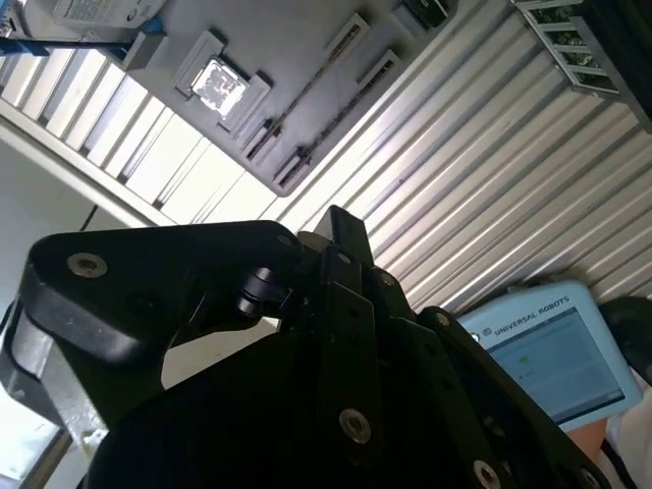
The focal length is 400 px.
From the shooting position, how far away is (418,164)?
0.371 metres

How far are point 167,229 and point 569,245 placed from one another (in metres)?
0.429

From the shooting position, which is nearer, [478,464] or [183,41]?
[478,464]

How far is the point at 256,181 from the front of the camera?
38.2 cm

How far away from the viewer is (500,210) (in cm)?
39.2

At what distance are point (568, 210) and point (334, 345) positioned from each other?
39.6cm

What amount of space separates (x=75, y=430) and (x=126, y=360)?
12 millimetres

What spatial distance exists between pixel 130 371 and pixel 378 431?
0.140 ft

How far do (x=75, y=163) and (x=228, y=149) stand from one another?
0.150 m

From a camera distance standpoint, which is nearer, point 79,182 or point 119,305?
point 119,305

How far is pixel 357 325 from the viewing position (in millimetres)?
87

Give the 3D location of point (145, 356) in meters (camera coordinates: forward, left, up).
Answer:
(0.068, 0.030, -0.019)

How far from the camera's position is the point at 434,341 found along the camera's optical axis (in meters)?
0.094

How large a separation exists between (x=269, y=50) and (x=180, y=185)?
0.494 feet

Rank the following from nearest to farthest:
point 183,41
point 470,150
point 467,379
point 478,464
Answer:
1. point 478,464
2. point 467,379
3. point 183,41
4. point 470,150

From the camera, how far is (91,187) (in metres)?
0.384

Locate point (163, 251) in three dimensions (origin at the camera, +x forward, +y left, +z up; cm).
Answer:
(8.6, 3.5, -0.2)

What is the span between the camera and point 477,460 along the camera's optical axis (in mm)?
66

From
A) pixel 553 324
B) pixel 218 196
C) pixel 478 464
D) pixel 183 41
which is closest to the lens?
pixel 478 464

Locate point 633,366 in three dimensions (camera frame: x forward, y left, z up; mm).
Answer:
(444, -343, -136)

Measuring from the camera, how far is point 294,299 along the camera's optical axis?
112mm

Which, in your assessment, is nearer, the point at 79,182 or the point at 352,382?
the point at 352,382

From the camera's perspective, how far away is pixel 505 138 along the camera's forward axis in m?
0.359
